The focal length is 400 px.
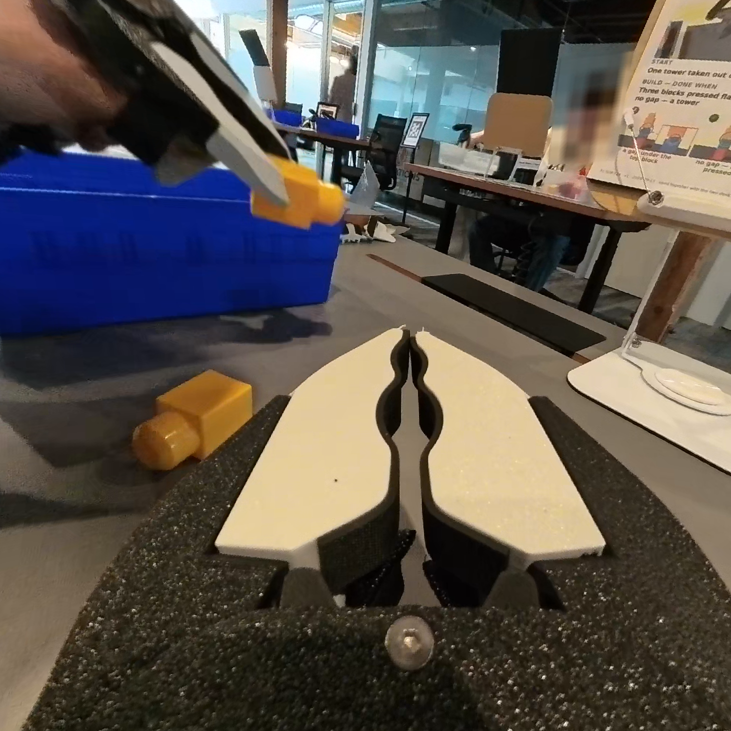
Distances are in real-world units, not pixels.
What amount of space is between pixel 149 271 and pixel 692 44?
1.599 ft

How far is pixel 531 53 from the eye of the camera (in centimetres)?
163.2

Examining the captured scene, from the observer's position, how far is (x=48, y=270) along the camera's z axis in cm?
29.9

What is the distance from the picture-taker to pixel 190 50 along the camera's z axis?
23.8cm

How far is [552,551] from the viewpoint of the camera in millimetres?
59

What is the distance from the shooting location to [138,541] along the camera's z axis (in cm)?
6.8

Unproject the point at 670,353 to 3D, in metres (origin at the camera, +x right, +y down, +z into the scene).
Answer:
(0.367, -0.014, 0.444)

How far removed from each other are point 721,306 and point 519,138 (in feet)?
7.66

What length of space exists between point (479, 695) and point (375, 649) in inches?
0.49

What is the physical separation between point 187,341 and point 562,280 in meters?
3.81

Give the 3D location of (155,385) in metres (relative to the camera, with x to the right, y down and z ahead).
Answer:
(-0.139, 0.014, 0.289)

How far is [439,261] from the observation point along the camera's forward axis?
696mm

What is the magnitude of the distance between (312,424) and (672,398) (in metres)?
0.40

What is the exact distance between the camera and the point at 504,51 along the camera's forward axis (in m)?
1.72

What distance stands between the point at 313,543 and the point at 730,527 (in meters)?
0.29

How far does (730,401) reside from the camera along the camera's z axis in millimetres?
348

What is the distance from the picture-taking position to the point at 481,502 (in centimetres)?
6.8

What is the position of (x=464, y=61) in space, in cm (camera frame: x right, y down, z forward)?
(111.3, -333.9, 433.5)
